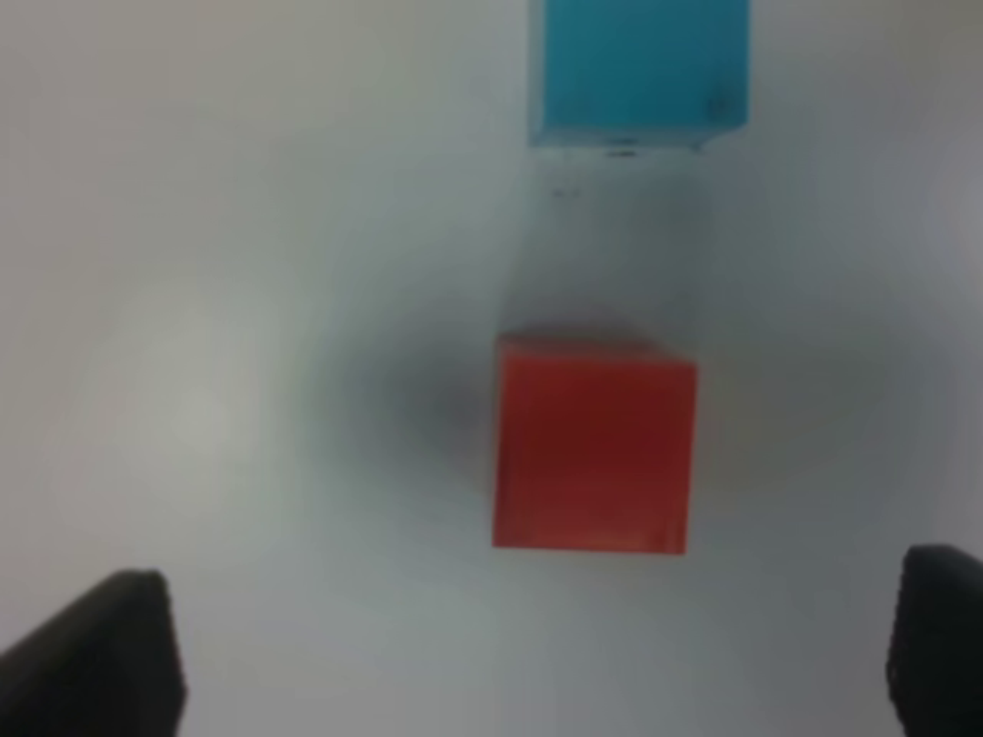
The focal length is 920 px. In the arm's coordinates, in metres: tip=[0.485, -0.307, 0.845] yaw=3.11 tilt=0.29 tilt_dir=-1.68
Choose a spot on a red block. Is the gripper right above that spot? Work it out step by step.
Red block: at (595, 446)
Going straight down, the gripper lands at: (504, 502)
Gap right in the picture: about 0.018 m
Gap up in the picture: about 0.011 m
Picture right, in the arm's axes = (cos(yaw), sin(yaw)) = (cos(3.11), sin(3.11)) = (-1.000, 0.032)
Picture up, in the arm's axes = (-sin(yaw), cos(yaw)) = (-0.032, -1.000)
Move = gap right * picture right + gap up * picture up = 0.018 * (-1.000, 0.032) + 0.011 * (-0.032, -1.000) = (-0.018, -0.010) m
Target = tip + move = (0.485, -0.307) + (-0.018, -0.010) = (0.467, -0.317) m
Length of the move = sqrt((-0.018)^2 + (-0.010)^2) = 0.021 m
Lined up (within 0.02 m)? 0.021 >= 0.02, so no
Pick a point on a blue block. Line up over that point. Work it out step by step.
Blue block: at (638, 69)
Going straight down, the gripper lands at: (504, 502)
Gap right in the picture: about 0.025 m
Gap up in the picture: about 0.081 m
Picture right, in the arm's axes = (cos(yaw), sin(yaw)) = (cos(3.11), sin(3.11)) = (-1.000, 0.032)
Picture up, in the arm's axes = (-sin(yaw), cos(yaw)) = (-0.032, -1.000)
Move = gap right * picture right + gap up * picture up = 0.025 * (-1.000, 0.032) + 0.081 * (-0.032, -1.000) = (-0.028, -0.080) m
Target = tip + move = (0.485, -0.307) + (-0.028, -0.080) = (0.457, -0.387) m
Length of the move = sqrt((-0.028)^2 + (-0.080)^2) = 0.085 m
Lined up before moving (within 0.02 m)? 0.085 >= 0.02, so no
